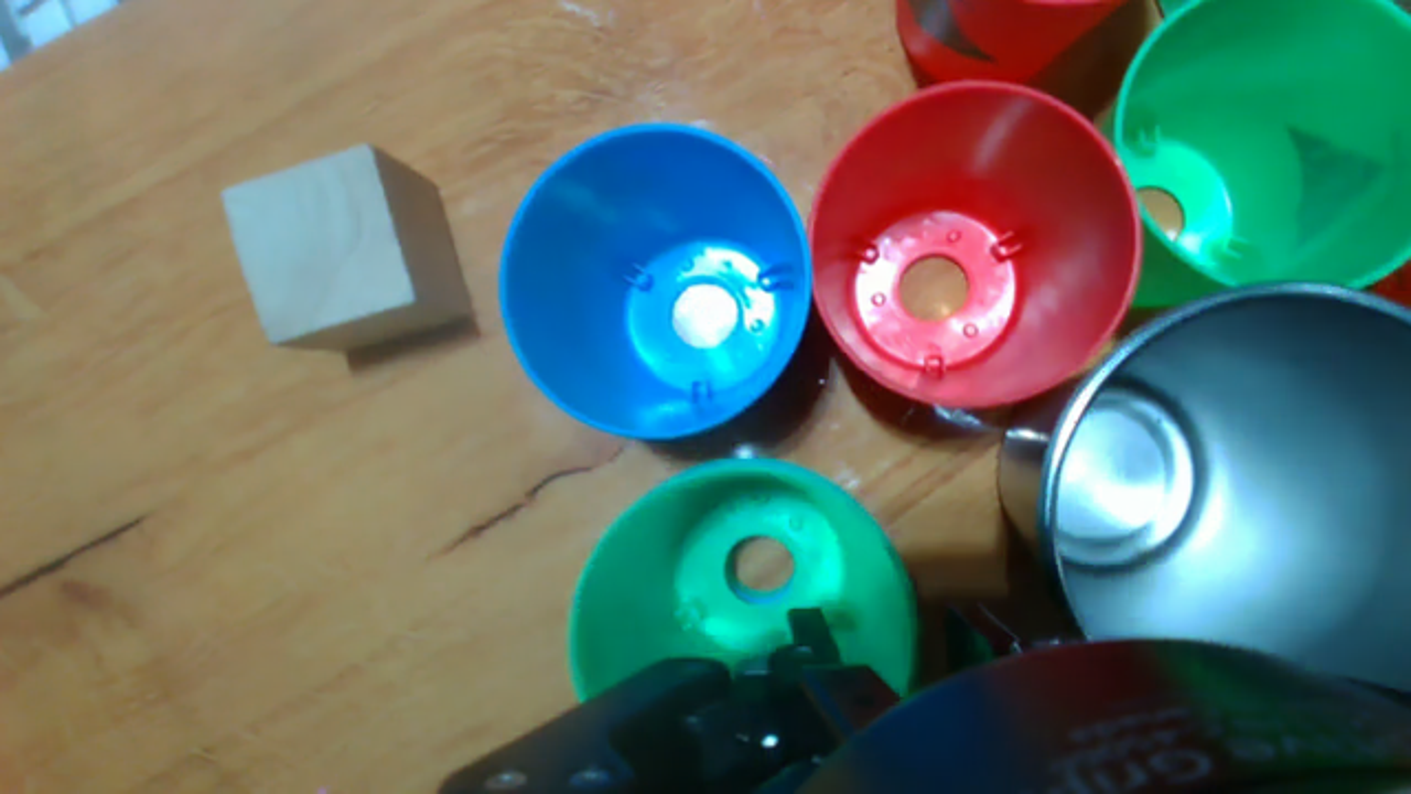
Determine whether the small wooden cube is narrower than 9.3cm. True or false? true
What's nearer the camera in this picture, the blue cup at pixel x=653, y=265 or the small wooden cube? the small wooden cube
